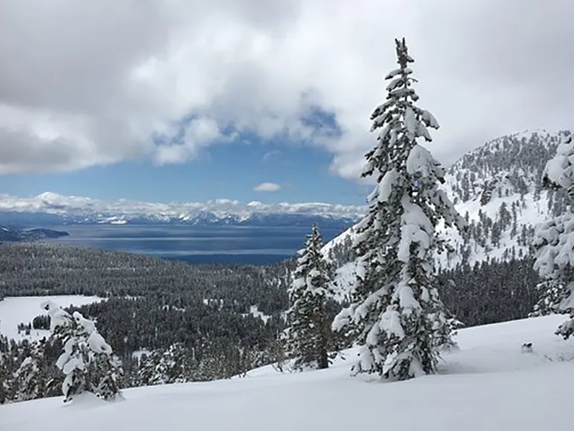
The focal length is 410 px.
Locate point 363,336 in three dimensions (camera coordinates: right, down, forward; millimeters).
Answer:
(2278, 3607, 12455)

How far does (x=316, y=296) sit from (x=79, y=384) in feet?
51.9

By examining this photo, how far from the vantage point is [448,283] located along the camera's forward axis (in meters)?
12.0

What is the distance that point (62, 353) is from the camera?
13.0m

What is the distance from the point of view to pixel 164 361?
212 feet

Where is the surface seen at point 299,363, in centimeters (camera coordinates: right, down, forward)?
(84, 981, 2749)

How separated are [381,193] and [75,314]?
10227 millimetres

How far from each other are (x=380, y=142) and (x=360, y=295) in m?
4.61

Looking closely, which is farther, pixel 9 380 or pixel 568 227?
pixel 9 380

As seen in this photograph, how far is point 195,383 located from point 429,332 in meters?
12.6

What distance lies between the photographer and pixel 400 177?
38.9 feet

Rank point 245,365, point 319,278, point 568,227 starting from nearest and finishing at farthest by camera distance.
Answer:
point 568,227
point 319,278
point 245,365

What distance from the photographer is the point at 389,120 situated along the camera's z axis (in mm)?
12082

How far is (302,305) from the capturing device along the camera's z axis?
26.2m

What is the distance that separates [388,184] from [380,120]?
1.95 m

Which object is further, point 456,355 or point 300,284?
point 300,284

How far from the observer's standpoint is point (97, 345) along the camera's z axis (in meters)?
12.8

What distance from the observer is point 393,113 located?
12.0m

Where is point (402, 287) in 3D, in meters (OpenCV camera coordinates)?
(3.04, 1.92, 11.18)

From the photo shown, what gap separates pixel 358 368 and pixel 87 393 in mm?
8174

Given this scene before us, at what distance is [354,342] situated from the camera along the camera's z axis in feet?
45.8

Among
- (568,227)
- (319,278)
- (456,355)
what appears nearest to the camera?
(568,227)

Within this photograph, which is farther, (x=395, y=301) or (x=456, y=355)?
(x=456, y=355)
